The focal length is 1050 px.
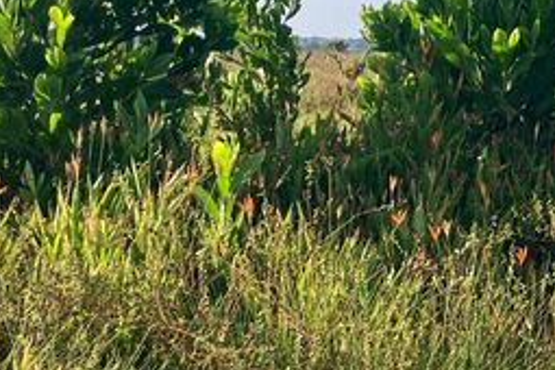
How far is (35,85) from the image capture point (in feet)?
15.7

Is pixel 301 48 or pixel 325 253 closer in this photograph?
pixel 325 253

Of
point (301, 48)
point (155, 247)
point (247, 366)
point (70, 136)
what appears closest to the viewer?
point (247, 366)

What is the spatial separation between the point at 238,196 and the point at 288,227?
818 mm

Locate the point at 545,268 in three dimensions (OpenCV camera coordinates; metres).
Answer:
(1.09, 0.34, 4.24)

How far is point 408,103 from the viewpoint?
5140 mm

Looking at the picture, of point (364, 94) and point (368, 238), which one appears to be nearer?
point (368, 238)

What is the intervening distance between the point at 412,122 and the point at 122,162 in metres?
1.38

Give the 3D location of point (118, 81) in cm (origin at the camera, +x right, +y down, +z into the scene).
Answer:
(-79, -52, 526)

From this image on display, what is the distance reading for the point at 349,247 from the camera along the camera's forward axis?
4.03 meters

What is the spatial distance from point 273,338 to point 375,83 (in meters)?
2.77

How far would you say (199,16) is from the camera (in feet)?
18.7

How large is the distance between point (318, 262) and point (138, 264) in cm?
69

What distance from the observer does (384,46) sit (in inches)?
230

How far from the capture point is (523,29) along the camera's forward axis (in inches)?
201

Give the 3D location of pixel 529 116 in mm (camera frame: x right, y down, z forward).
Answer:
(1338, -362, 5485)

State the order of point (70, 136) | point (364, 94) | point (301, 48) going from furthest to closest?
point (301, 48)
point (364, 94)
point (70, 136)

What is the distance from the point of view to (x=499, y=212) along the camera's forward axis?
4687mm

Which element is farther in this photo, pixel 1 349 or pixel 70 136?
pixel 70 136

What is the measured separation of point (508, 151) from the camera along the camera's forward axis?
518 cm

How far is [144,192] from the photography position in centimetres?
470

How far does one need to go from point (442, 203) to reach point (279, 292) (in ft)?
3.56

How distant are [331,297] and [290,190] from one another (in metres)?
1.38
